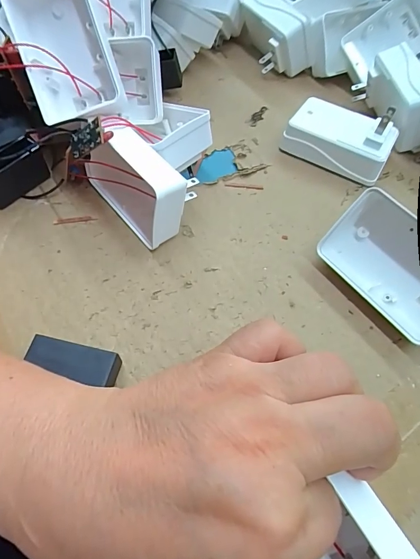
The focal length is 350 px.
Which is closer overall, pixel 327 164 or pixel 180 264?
pixel 180 264

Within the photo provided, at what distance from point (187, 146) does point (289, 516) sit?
0.226 meters

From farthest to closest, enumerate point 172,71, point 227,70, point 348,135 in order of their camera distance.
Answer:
point 227,70 > point 172,71 > point 348,135

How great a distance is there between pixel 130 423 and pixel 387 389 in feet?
0.524

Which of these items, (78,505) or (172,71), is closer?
(78,505)

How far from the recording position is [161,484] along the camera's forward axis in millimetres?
101

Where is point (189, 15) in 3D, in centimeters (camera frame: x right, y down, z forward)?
(-1.9, -23.8, 31.3)

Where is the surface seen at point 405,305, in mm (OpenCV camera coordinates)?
(127, 17, 226)

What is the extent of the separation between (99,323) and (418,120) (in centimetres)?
29.9

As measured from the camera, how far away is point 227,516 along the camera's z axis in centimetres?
9.5

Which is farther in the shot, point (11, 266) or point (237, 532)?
point (11, 266)

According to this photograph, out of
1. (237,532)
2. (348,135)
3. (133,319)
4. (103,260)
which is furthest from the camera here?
(348,135)

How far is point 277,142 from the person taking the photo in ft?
1.044

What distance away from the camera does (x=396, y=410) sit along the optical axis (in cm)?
20.0

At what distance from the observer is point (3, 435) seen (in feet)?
0.380

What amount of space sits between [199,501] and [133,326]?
0.134 metres

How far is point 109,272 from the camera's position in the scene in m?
0.237

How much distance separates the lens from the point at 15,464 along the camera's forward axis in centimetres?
11.1

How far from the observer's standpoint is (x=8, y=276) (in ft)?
0.762

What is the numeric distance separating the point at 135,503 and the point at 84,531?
1.6 centimetres

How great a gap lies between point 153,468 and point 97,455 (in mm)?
20

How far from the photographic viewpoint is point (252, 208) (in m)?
0.276

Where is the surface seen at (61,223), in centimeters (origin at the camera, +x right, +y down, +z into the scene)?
(-11.0, -4.2, 25.7)
